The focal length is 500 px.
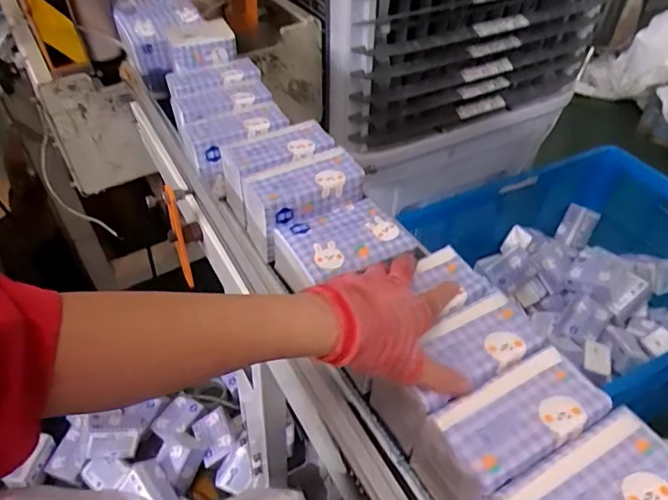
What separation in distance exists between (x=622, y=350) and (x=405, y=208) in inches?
24.87

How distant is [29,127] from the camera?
108.3 cm

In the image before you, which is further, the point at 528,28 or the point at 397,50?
the point at 528,28

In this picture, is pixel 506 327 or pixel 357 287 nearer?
pixel 357 287

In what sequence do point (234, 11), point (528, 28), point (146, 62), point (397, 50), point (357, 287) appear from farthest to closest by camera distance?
point (528, 28) → point (397, 50) → point (234, 11) → point (146, 62) → point (357, 287)

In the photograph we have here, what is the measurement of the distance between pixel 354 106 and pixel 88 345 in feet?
2.59

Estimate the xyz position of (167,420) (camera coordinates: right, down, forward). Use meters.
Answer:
(-0.426, 0.437, 1.270)

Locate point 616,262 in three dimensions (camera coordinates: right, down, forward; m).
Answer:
(0.732, 0.033, 1.304)

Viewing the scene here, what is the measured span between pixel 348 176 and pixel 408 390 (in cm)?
25.6

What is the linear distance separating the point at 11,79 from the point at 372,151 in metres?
0.69

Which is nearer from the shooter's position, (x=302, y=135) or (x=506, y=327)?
(x=506, y=327)

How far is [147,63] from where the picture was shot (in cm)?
74.2

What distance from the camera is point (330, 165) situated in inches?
21.17

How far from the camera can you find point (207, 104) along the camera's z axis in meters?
0.63

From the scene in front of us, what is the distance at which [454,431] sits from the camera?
0.33 meters

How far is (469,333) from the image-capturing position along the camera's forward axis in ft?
1.27

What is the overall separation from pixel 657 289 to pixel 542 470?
49.89 inches

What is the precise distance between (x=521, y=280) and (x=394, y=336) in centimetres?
113.8

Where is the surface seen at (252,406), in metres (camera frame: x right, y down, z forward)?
(-0.223, 0.429, 1.364)

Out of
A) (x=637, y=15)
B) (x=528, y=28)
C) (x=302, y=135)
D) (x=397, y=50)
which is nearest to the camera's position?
(x=302, y=135)

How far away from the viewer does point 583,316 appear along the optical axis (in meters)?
1.29

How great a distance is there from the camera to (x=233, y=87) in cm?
66.7

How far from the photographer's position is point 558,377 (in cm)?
36.4
